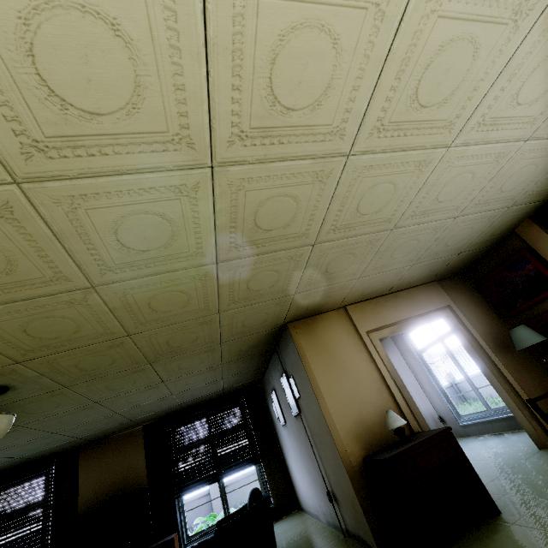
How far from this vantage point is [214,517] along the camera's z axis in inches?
308

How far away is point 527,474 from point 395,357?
15.4 ft

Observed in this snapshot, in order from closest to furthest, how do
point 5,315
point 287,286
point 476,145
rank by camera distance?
point 5,315
point 476,145
point 287,286

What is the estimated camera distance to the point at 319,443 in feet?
13.2

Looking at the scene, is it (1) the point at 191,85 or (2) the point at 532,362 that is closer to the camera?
(1) the point at 191,85

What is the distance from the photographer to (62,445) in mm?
5676

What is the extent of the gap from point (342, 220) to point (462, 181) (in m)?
1.35

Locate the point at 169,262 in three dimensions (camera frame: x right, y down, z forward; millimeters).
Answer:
(-871, -96, 2275)

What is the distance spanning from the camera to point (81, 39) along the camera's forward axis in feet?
3.51

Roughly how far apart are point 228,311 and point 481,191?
3239 millimetres

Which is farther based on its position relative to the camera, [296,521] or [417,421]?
[296,521]

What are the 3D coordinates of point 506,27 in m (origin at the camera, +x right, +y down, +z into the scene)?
(1.38, -1.47, 1.63)

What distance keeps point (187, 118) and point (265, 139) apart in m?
0.47

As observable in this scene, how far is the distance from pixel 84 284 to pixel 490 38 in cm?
321

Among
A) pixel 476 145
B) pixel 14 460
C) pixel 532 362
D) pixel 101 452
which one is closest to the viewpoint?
pixel 476 145

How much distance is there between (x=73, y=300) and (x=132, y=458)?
18.9 feet

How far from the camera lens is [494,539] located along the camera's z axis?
2.39 meters

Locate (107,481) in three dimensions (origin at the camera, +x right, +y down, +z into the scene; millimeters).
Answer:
(-3583, 4467, 5895)

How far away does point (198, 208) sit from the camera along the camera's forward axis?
1929 millimetres

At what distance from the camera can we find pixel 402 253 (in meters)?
3.73

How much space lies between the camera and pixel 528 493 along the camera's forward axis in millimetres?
2889

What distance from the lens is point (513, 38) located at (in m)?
1.70
